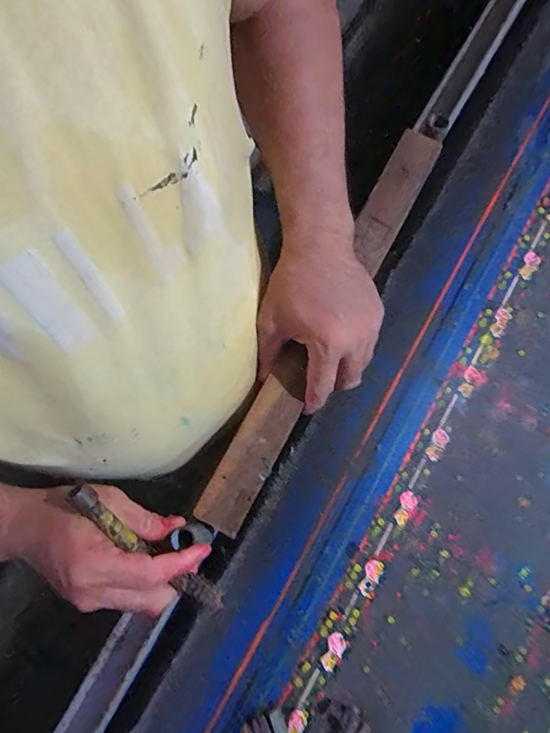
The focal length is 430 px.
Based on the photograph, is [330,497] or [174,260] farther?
[330,497]

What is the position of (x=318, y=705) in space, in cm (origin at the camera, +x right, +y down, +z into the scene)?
(4.1, 31.8, 38.4)

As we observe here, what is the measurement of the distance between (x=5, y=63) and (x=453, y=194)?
18.80 inches

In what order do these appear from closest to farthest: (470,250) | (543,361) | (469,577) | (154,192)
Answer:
(154,192)
(469,577)
(543,361)
(470,250)

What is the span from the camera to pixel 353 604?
40.5cm

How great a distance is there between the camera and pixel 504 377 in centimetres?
45.1

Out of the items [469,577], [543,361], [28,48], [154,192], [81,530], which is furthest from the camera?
[543,361]

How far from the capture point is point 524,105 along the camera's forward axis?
0.54 meters

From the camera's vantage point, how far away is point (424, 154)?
0.44 m

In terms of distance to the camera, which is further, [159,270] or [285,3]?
[285,3]

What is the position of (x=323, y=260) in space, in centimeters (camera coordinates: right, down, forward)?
(3.9, -8.4, 35.1)

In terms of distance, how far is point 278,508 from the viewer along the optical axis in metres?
0.44

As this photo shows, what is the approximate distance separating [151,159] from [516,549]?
453 mm

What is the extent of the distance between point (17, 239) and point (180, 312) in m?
0.10

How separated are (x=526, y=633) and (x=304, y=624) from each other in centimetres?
21.3

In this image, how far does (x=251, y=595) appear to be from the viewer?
1.388ft

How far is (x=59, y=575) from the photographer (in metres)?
0.30

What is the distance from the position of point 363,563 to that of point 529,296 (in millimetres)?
340

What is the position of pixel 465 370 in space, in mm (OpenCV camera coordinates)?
(205, 5, 458)

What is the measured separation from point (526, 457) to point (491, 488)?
49 millimetres

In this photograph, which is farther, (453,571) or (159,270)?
(453,571)

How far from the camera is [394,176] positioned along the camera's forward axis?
1.425ft

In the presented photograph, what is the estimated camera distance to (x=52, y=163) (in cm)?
19.1
